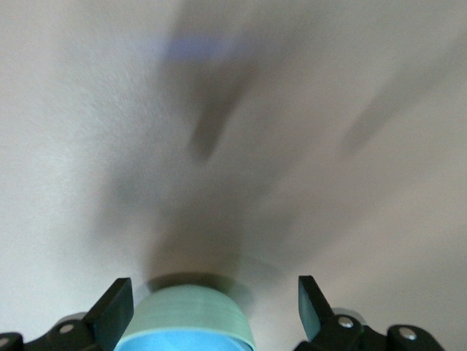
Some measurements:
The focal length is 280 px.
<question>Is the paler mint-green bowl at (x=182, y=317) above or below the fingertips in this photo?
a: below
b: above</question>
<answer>a</answer>
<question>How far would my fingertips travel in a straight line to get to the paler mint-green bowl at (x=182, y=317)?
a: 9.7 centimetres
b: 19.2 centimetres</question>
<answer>a</answer>
